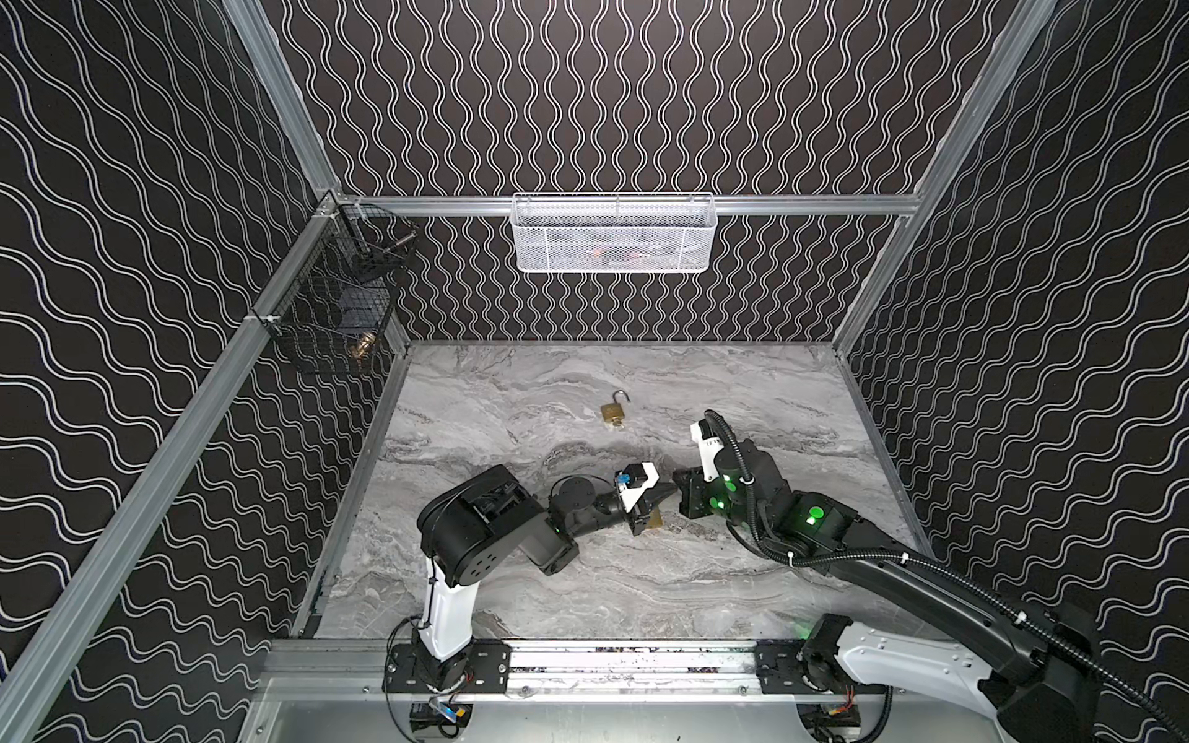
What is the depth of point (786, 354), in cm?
121.3
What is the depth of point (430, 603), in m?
0.585
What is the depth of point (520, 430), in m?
1.063
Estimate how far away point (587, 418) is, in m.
1.082
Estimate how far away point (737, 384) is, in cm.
113.9
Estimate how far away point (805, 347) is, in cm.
122.8
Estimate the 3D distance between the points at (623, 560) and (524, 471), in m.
0.281
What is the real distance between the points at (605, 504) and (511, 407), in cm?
42.2
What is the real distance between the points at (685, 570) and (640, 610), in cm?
11.3
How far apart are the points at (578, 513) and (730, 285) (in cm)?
71.7
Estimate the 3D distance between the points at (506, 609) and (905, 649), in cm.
60.2
